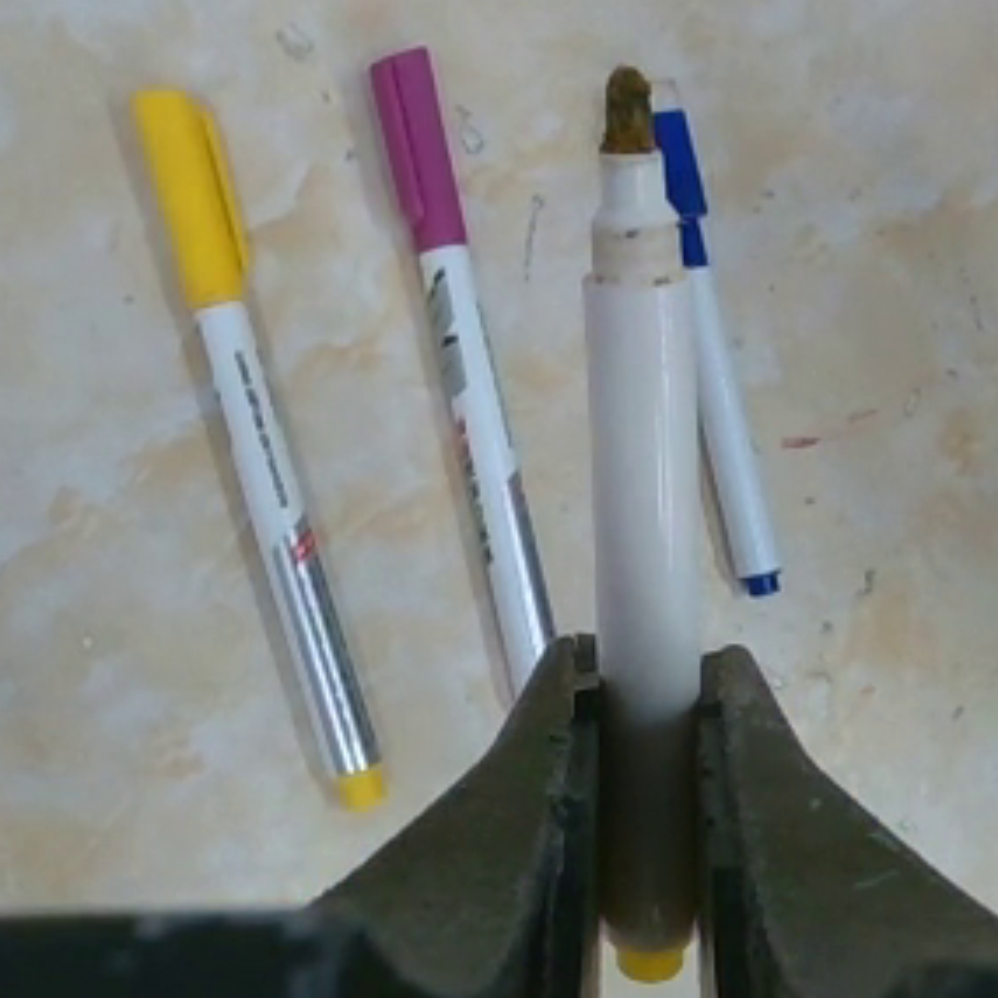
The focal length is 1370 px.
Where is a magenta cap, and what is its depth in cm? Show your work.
Pixel: (404, 85)
Edges: (396, 53), (437, 248)
Size in the image = √((437 − 396)² + (248 − 53)²) = 199 px
Actual size ≈ 3.9 cm
Distance from the camera = focal length × actual size / size in the image = 1370 × 3.9 / 199 = 26.8 cm
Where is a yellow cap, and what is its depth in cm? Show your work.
Pixel: (180, 134)
Edges: (165, 88), (228, 303)
Size in the image = √((228 − 165)² + (303 − 88)²) = 224 px
Actual size ≈ 4.2 cm
Distance from the camera = focal length × actual size / size in the image = 1370 × 4.2 / 224 = 25.7 cm
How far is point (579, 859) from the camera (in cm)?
10.1
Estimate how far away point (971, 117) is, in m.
0.325
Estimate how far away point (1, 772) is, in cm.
24.9
